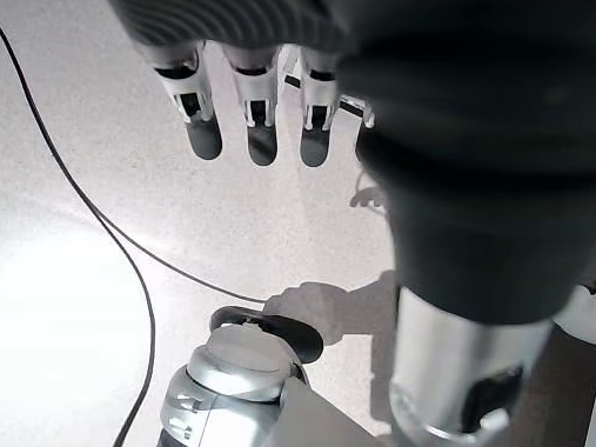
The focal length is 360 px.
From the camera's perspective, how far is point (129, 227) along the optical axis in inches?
23.87

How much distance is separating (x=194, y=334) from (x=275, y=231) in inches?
8.94

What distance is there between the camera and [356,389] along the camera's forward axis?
2.056 feet

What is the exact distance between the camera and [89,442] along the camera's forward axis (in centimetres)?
54.3

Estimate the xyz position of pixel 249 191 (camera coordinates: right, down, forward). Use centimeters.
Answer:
(-8.7, -5.7, 64.7)

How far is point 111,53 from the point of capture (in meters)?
0.650

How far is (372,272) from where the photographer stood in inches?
26.29

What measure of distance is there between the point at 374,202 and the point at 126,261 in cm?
45.7

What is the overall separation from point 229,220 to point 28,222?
333 millimetres

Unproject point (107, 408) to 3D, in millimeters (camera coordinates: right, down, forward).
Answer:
(-311, 302, 553)

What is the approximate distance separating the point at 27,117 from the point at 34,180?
112mm

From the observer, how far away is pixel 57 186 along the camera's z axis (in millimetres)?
605

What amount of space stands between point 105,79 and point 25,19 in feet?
0.579

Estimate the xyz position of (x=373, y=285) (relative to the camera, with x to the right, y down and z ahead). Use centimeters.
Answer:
(13.9, 11.5, 66.4)

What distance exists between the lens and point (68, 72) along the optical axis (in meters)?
0.640

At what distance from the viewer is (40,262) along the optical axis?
1.909 ft

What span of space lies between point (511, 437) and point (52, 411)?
0.821 meters

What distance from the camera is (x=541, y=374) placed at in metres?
0.697
